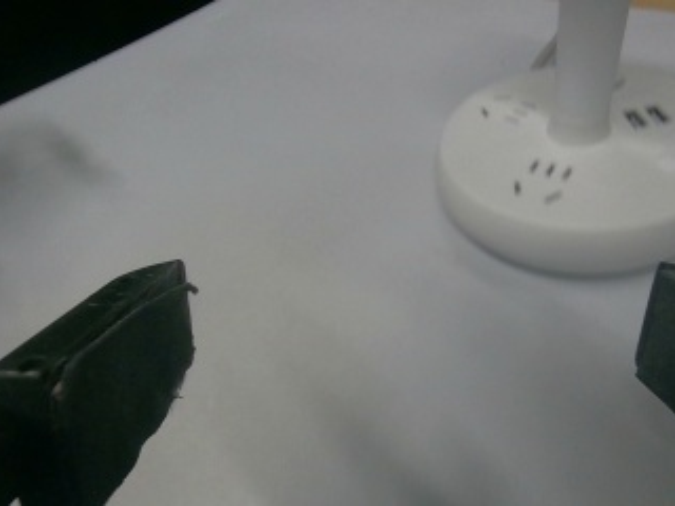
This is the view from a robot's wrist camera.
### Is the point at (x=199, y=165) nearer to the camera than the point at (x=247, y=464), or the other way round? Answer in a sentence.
The point at (x=247, y=464) sits closer.

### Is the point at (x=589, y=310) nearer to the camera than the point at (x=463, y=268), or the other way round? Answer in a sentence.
The point at (x=589, y=310) sits closer.

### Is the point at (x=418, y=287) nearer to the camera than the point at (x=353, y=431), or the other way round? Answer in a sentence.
The point at (x=353, y=431) sits closer.

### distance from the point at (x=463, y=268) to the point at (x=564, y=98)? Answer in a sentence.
I'd say 3.0 inches.

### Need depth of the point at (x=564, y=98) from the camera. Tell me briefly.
Maybe 6.7 inches.

